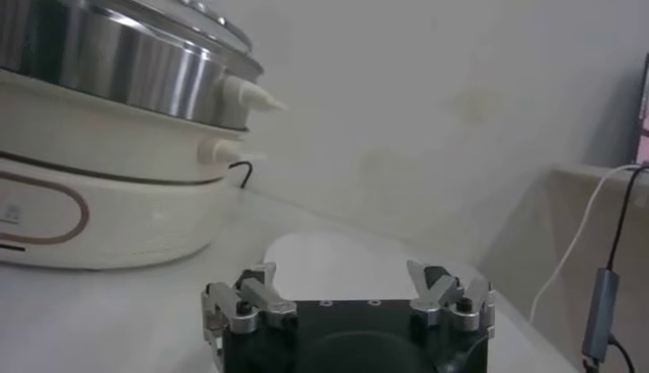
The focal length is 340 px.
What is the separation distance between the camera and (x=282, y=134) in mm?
711

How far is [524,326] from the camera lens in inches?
18.75

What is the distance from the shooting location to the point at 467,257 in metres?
0.747

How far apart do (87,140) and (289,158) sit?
48.2 centimetres

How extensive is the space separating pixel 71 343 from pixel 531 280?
830 mm

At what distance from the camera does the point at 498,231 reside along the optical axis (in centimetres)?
73.6

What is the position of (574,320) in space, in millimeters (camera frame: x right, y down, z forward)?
(525, 271, 701)

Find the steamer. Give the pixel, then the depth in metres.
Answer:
(123, 71), 0.243 metres

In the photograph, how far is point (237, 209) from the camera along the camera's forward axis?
1.913 ft

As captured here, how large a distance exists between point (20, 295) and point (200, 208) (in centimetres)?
15.0

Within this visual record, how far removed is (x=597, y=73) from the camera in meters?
0.679

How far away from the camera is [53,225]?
0.837 feet

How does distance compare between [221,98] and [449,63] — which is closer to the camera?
[221,98]

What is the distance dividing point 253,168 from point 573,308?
0.745m

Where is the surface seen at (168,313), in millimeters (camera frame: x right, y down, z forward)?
(-130, 99, 273)

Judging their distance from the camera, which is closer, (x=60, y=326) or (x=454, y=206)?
(x=60, y=326)

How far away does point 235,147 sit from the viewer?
32.7 cm
